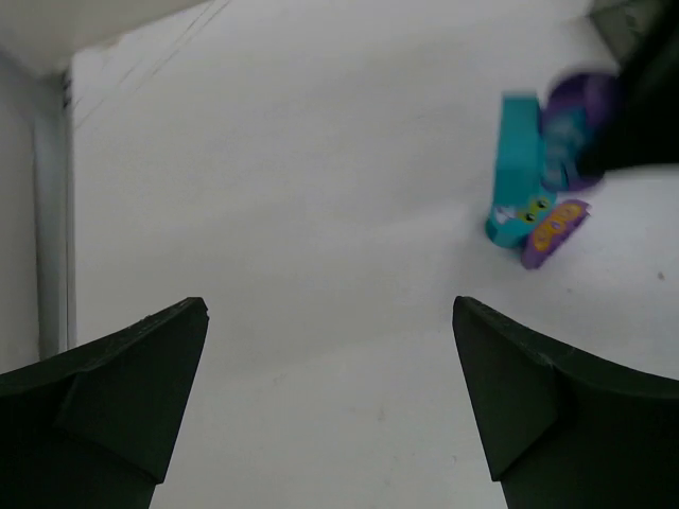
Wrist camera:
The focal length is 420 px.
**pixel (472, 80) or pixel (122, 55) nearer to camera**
Pixel (472, 80) is closer to the camera.

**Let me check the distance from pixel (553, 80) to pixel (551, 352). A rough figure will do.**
About 16 in apart.

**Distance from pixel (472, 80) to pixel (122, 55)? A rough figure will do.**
Estimated: 17 in.

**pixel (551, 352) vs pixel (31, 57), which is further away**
Farther: pixel (31, 57)

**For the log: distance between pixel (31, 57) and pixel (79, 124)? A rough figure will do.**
Looks like 6 in.

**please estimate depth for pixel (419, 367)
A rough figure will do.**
Pixel (419, 367) sits about 14 in away.

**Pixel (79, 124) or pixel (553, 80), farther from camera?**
It would be pixel (79, 124).

